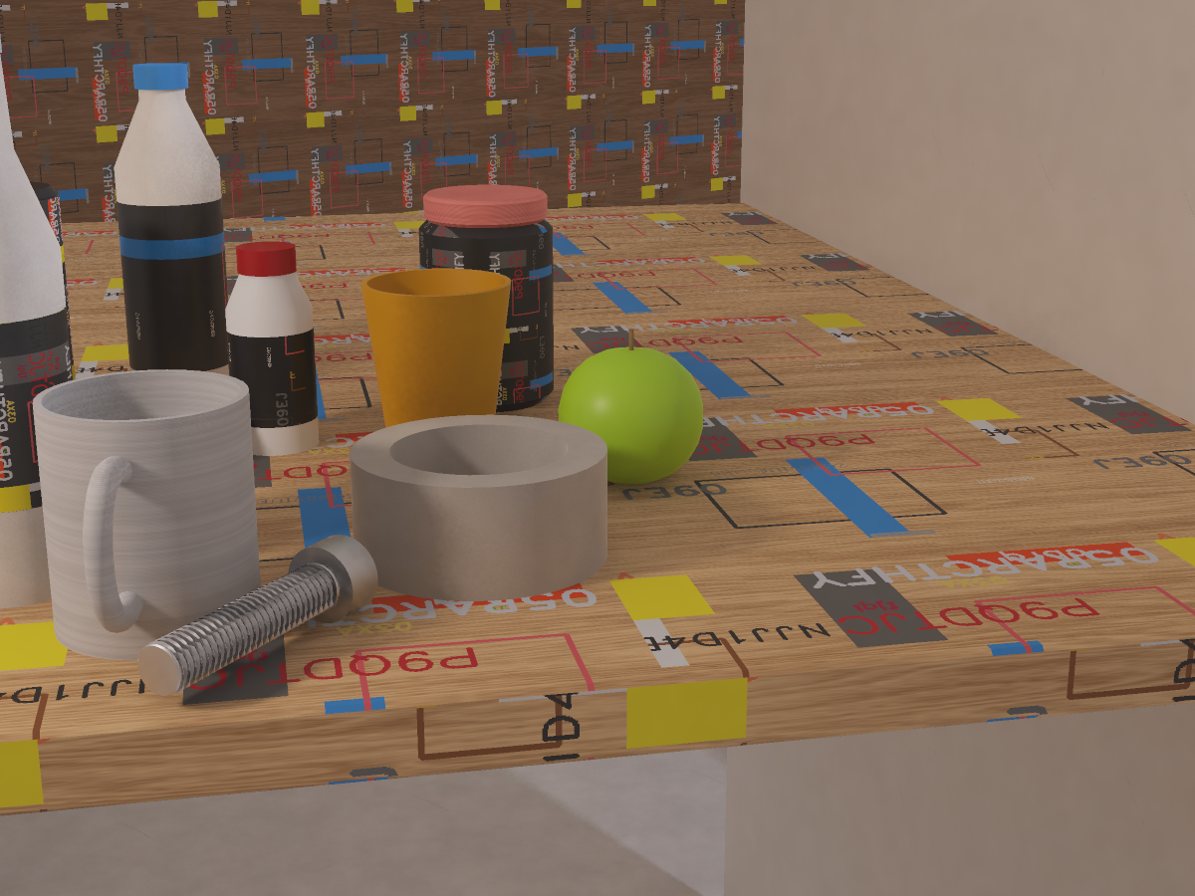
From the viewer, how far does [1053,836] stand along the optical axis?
1.137 m

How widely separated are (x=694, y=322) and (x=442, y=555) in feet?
1.800

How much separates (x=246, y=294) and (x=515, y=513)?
258 millimetres

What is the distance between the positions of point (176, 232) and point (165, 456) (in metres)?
0.387

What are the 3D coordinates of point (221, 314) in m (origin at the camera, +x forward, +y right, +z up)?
(0.994, -0.221, 0.079)

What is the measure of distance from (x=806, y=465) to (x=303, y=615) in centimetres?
31.9

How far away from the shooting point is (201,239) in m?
0.971

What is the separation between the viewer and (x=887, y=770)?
4.715 feet

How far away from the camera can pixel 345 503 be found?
31.59 inches

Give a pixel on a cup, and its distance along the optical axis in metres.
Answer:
(436, 340), 0.839 metres

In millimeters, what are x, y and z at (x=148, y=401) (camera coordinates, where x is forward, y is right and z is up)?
(674, -178, 18)

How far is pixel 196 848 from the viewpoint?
216.9 centimetres

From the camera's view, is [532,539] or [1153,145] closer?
[532,539]

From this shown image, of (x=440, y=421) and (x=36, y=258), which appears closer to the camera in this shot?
(x=36, y=258)

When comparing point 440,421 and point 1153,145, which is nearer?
point 440,421

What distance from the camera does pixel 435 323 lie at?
836mm

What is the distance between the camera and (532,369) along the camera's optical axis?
0.957 m

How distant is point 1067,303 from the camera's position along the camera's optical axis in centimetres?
107.4
